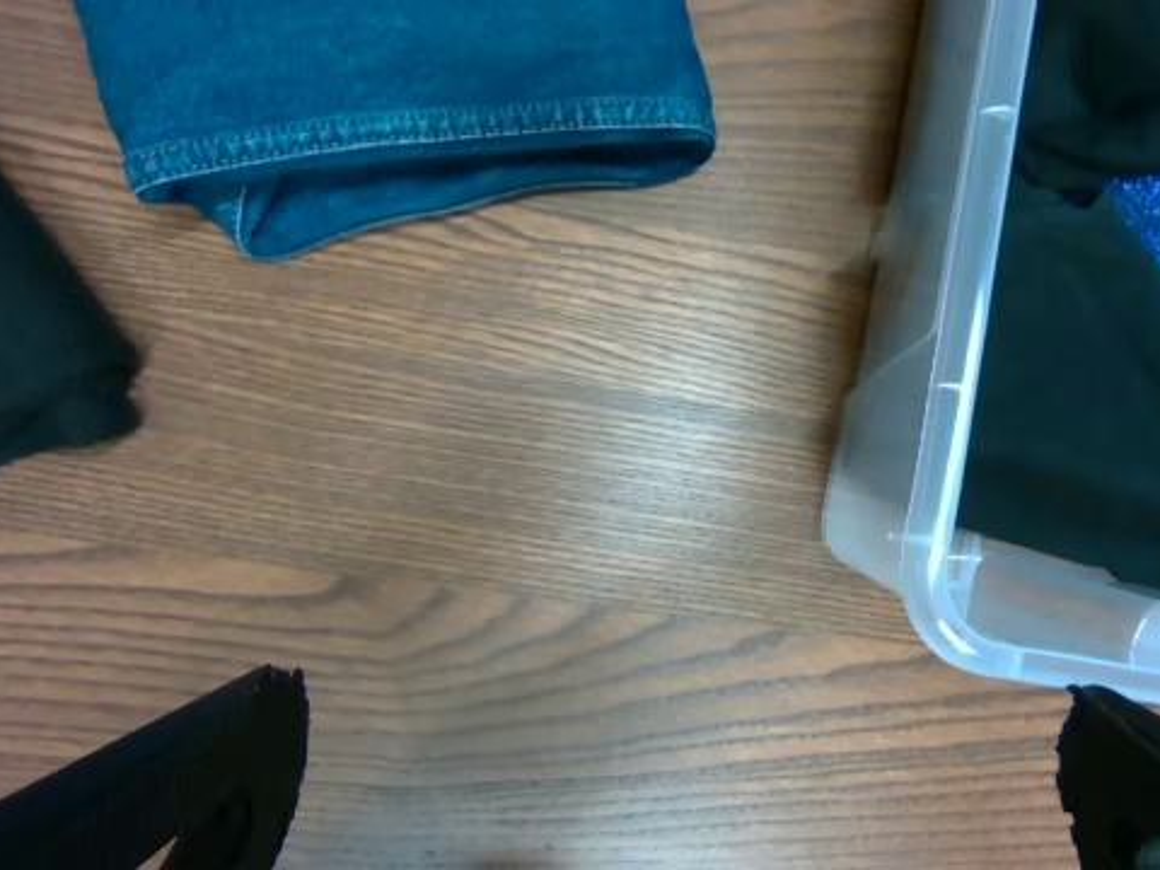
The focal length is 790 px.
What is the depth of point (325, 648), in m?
0.308
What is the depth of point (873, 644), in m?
0.342
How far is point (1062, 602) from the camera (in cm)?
35.2
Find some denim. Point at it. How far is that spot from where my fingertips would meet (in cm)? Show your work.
Where the fingertips would meet: pixel (673, 715), depth ≈ 9.5 cm
Denim: pixel (325, 119), depth ≈ 27.4 cm
Ahead = object depth - fingertip depth = 27.4 - 9.5 = 17.9 cm
Right of the fingertips ≈ -12.4 cm
Down from the fingertips ≈ -14.6 cm
Distance = √(ahead² + right² + down²) = √(17.9² + (-12.4)² + (-14.6)²) = 26.2 cm
